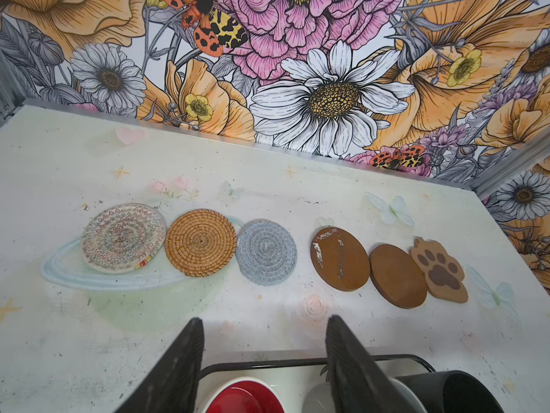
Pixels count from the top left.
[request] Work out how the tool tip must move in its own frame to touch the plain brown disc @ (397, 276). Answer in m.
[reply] right by 0.240 / down by 0.215 / forward by 0.249
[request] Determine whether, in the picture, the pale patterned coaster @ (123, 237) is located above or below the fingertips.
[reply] Above
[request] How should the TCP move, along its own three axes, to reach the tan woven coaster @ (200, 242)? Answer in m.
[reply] left by 0.100 / down by 0.130 / forward by 0.235
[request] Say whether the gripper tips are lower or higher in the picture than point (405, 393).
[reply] Higher
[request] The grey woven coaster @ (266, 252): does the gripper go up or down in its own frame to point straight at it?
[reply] down
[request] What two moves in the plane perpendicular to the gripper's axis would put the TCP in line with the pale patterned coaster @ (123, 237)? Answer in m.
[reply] left by 0.202 / down by 0.109
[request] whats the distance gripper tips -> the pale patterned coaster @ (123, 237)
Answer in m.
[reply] 0.316
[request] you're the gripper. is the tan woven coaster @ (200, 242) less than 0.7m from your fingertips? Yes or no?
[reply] Yes
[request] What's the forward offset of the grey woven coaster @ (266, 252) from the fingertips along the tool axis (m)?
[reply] 0.243
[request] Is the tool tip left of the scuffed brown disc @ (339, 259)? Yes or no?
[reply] Yes
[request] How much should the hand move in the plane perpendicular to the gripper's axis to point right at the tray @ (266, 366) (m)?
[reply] right by 0.002 / down by 0.205
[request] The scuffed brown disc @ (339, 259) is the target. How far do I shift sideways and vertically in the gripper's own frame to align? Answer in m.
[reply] right by 0.131 / down by 0.181
